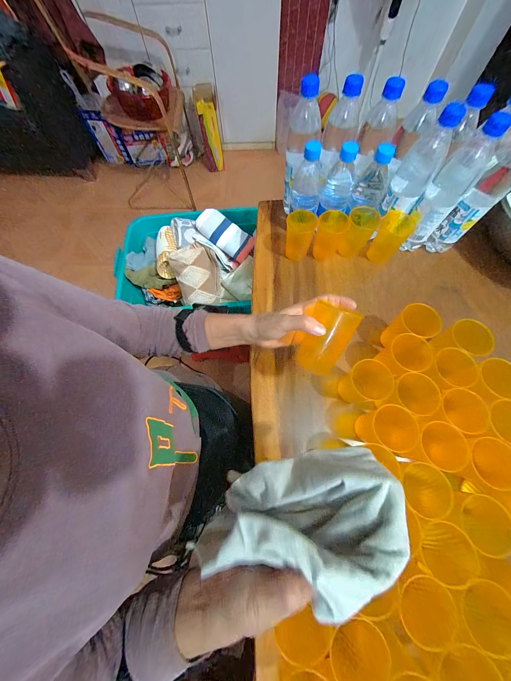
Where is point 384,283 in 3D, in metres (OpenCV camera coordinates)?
(0.287, -0.127, 0.519)

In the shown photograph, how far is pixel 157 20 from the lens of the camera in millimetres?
1264

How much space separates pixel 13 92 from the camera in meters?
1.394

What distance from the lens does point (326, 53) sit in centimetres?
175.6

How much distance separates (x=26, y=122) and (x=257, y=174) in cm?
165.6

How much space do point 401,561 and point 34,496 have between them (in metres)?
0.270

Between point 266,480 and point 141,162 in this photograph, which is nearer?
point 266,480

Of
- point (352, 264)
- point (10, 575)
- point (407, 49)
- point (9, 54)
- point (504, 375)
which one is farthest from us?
point (407, 49)

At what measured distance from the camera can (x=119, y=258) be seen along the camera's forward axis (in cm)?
73.9

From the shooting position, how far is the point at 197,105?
4.690 ft

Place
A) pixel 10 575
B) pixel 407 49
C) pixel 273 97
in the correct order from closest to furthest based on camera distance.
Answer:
pixel 10 575, pixel 407 49, pixel 273 97

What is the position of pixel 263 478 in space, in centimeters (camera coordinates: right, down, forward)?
(0.8, 13.5, 22.7)

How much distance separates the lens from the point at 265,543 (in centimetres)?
15.7

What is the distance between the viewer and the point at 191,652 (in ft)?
0.696

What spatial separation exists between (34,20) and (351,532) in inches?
88.36

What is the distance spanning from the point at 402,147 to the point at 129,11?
73.41 inches

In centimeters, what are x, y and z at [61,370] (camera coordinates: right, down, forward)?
(-17.7, 2.8, 21.3)

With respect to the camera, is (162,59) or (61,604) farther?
(162,59)

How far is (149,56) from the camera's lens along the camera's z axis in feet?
4.268

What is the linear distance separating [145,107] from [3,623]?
1.832 metres

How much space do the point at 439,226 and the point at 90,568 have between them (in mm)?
742

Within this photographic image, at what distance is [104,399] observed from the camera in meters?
0.235

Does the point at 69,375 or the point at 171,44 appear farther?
the point at 171,44
